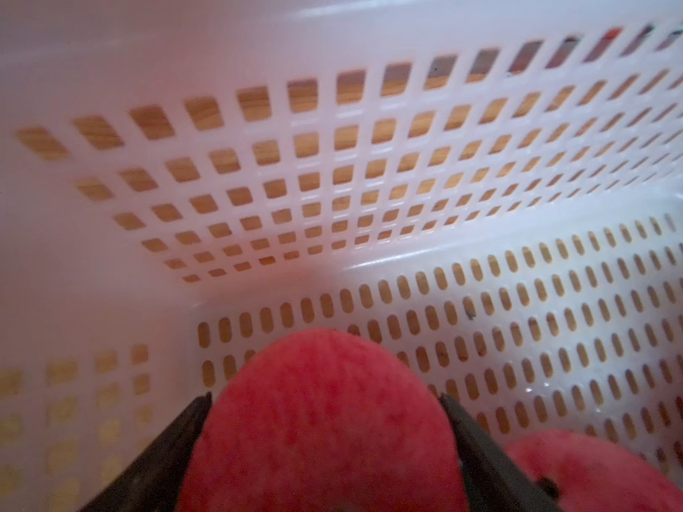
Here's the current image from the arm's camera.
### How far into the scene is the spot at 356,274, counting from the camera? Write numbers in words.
Fourteen centimetres.

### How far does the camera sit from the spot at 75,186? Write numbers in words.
Six centimetres.

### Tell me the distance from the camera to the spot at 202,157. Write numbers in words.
Seven centimetres.

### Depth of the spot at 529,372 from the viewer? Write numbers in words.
Fourteen centimetres.

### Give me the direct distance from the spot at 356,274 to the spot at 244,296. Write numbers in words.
Five centimetres.

